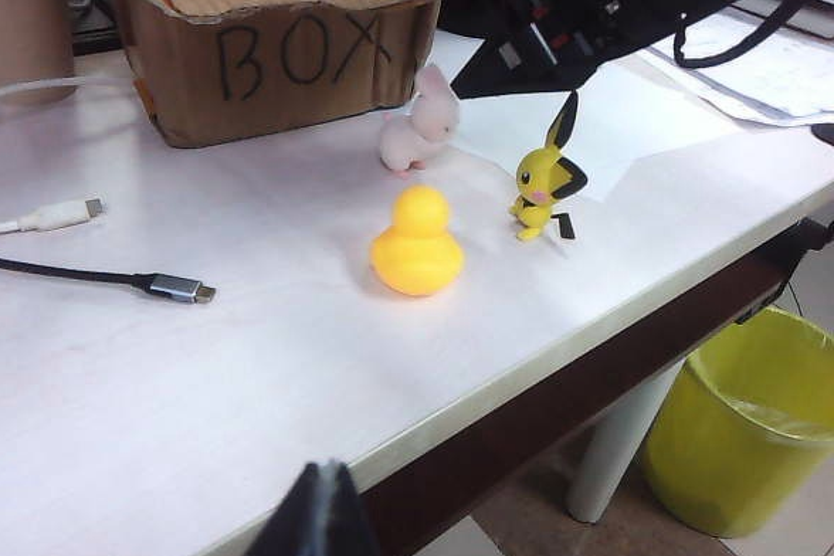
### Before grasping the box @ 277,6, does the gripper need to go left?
Yep

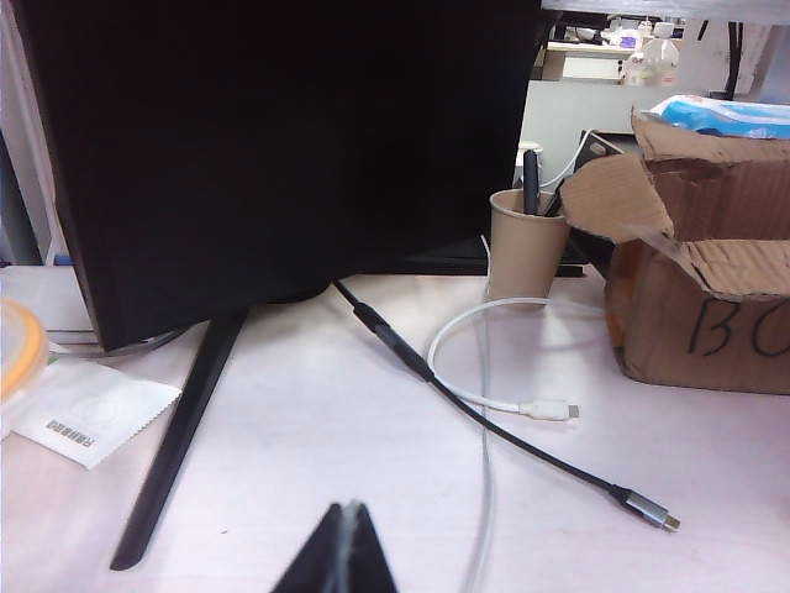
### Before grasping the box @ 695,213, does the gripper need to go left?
Nope

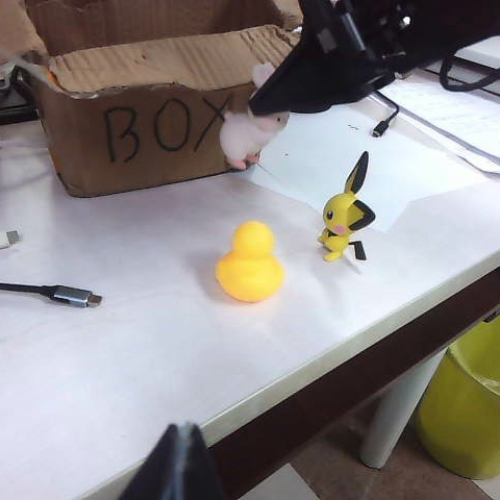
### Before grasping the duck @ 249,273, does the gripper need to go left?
Nope

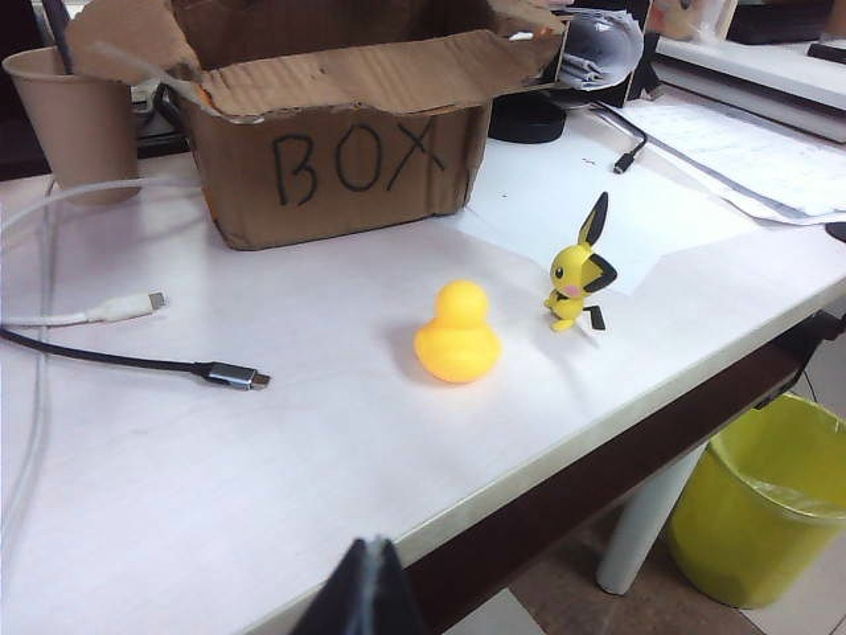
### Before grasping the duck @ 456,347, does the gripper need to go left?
Nope

